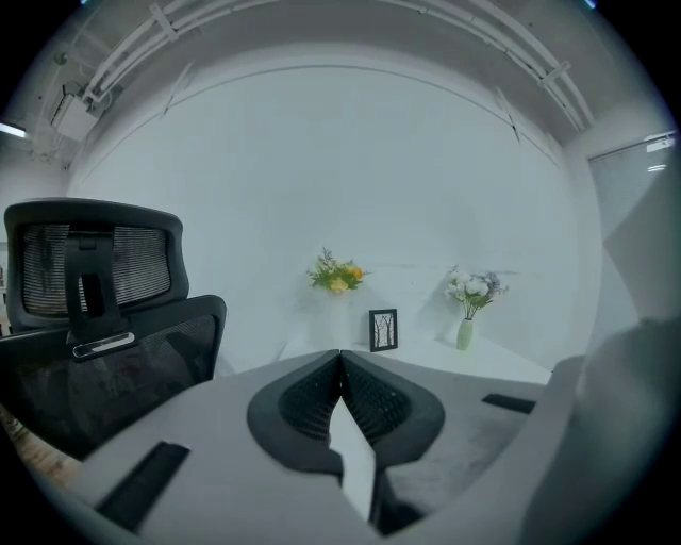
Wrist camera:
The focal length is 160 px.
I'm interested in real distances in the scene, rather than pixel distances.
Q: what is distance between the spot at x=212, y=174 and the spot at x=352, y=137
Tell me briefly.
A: Somewhere around 24.8 inches.
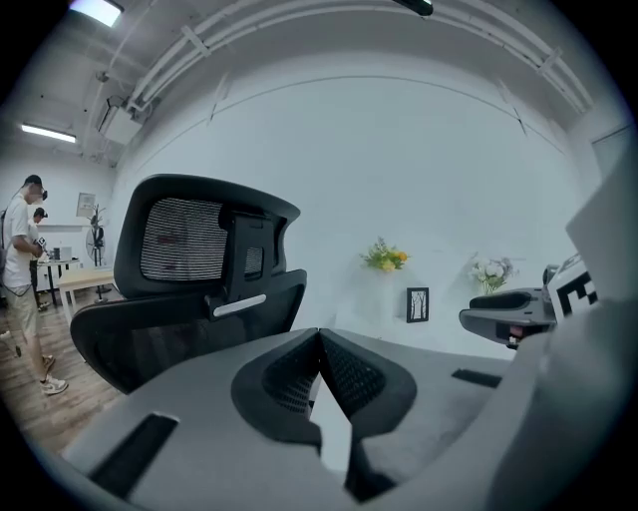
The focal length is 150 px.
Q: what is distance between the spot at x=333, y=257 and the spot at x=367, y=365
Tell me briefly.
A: Somewhere around 24.7 inches.
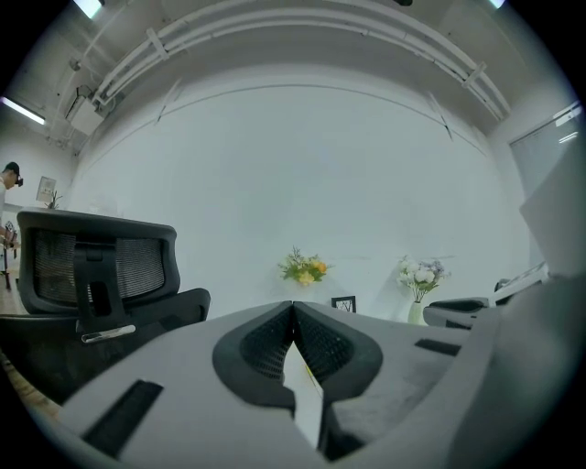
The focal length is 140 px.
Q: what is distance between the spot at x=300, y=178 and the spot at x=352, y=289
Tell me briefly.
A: Somewhere around 21.9 inches.
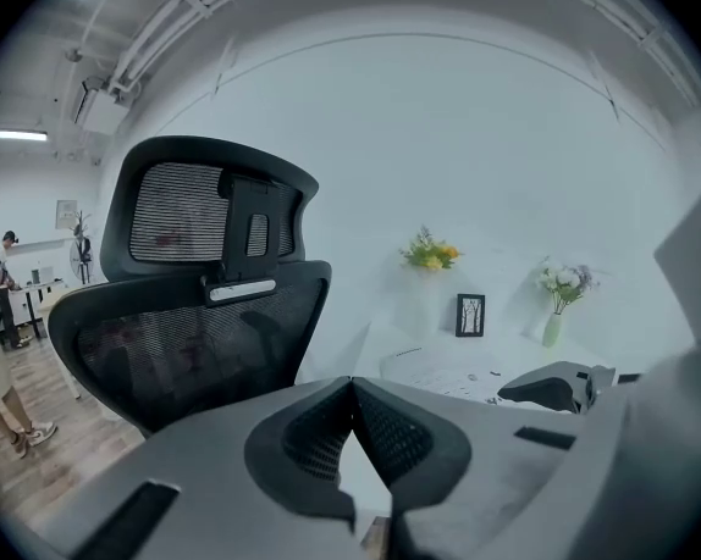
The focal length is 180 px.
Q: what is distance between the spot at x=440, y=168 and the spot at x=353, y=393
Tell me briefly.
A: Somewhere around 29.4 inches.
